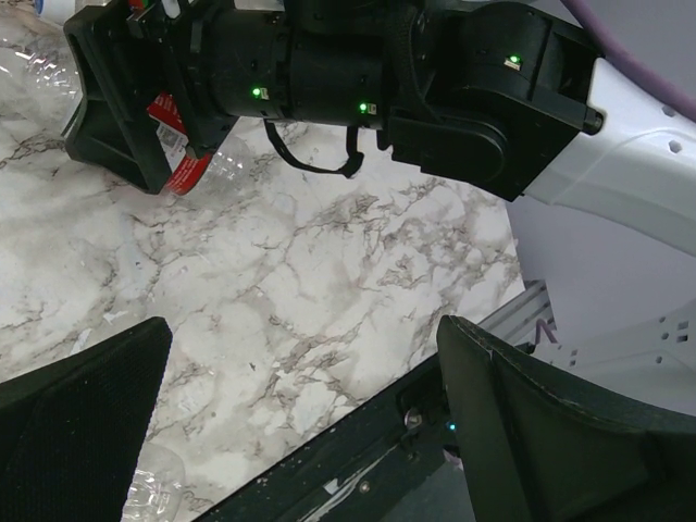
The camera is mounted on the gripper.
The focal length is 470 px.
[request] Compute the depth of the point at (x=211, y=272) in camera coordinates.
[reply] Roughly 40.1 centimetres
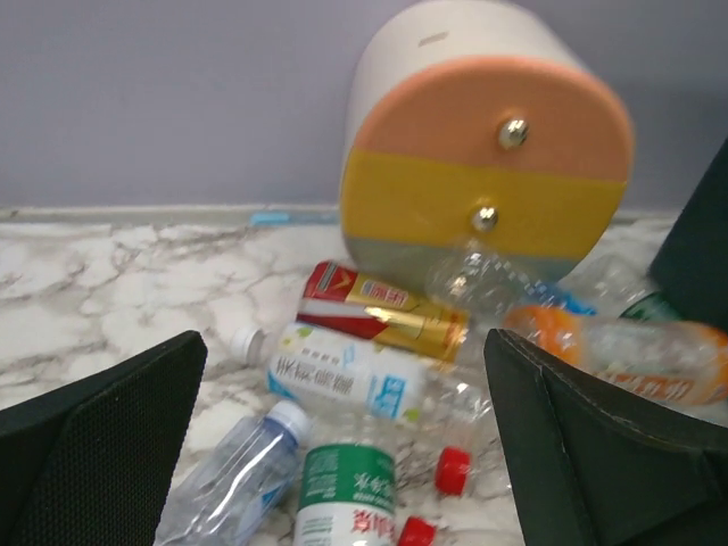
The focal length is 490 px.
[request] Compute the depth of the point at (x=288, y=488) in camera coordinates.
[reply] Roughly 35.6 centimetres
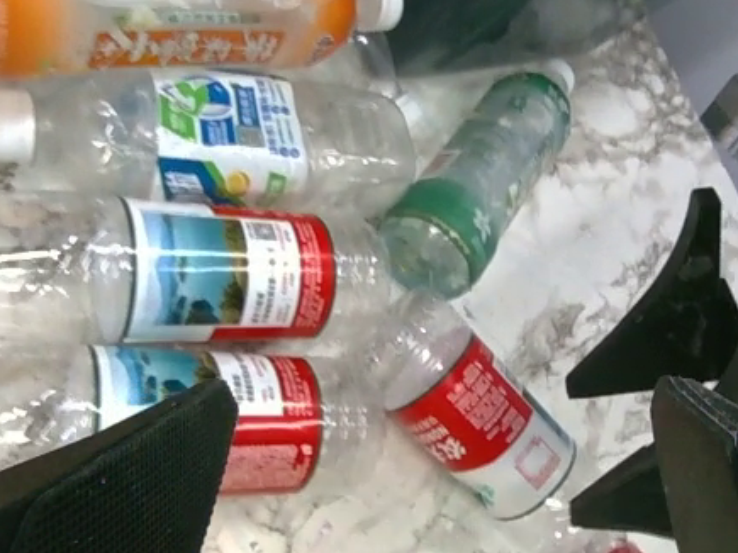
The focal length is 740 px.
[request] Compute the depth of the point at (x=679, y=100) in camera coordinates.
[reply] Roughly 69.3 centimetres
